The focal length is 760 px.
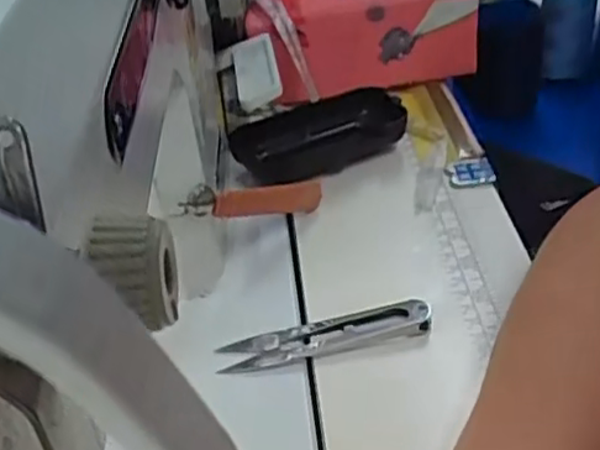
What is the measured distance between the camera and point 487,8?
62.8cm

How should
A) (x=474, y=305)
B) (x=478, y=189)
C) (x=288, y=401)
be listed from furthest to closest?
1. (x=478, y=189)
2. (x=474, y=305)
3. (x=288, y=401)

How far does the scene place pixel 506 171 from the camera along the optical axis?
607 millimetres

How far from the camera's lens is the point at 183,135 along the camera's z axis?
13.35 inches

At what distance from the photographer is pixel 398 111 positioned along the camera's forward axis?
501 mm

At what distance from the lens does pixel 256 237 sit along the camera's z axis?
43.1cm

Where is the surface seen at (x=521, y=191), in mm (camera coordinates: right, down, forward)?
(171, -26, 582)

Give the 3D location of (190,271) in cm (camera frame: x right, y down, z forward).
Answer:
(-5.6, 2.4, 39.0)

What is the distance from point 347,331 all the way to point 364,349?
1.2cm

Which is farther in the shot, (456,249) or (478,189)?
(478,189)

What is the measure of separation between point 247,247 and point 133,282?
34.3cm

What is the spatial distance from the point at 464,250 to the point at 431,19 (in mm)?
199

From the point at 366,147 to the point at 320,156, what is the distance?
0.030 m

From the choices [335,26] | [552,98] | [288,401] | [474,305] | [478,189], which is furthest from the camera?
[552,98]

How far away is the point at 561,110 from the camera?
85.3 cm

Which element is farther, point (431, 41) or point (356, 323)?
point (431, 41)

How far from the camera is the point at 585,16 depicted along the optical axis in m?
0.913

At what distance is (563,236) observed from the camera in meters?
0.337

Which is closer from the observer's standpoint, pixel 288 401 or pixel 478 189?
pixel 288 401

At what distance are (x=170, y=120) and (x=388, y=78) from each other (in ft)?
0.844

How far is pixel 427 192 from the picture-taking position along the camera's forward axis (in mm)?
453

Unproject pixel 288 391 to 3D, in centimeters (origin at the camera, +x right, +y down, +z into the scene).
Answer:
(-0.5, 7.6, 34.3)

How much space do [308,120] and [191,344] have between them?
0.598 feet
